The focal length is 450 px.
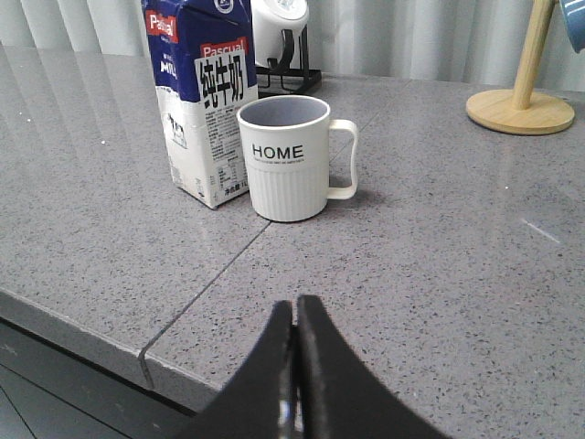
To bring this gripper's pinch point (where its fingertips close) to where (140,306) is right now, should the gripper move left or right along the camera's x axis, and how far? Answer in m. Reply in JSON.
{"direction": "left", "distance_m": 0.114}

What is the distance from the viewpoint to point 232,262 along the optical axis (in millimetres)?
375

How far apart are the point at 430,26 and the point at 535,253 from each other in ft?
1.617

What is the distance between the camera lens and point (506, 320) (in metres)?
0.304

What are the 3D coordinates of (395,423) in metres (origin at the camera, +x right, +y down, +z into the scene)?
(0.015, 0.030, 0.063)

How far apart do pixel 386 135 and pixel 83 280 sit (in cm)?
38.4

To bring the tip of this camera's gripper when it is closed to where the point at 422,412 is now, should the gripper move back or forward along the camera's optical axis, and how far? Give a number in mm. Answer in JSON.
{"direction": "forward", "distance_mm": 136}

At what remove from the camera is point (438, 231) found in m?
0.393

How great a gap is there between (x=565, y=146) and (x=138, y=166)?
494 millimetres

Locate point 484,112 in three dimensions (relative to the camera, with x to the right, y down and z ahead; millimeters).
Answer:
(250, -124, 581)

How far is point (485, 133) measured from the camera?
556mm

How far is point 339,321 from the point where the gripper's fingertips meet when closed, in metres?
0.204

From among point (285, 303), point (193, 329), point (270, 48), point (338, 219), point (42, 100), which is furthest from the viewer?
point (42, 100)

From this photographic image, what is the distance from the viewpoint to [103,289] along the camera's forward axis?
0.357 meters

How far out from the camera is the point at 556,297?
1.045 ft

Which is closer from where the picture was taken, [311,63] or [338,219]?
[338,219]

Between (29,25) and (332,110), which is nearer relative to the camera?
(332,110)

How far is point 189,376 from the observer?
0.929ft

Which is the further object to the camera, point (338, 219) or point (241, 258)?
point (338, 219)

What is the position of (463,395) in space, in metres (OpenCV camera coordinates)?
(0.099, 0.107, 0.259)

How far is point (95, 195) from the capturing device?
0.490m

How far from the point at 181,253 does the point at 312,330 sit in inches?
12.29

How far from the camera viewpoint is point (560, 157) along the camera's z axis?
0.492m

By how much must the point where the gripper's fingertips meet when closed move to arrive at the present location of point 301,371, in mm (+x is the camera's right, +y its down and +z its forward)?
(-1, 1, -25)

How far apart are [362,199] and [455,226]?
0.091 m

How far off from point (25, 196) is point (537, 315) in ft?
1.649

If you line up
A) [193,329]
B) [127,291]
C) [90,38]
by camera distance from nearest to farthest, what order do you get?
[193,329]
[127,291]
[90,38]
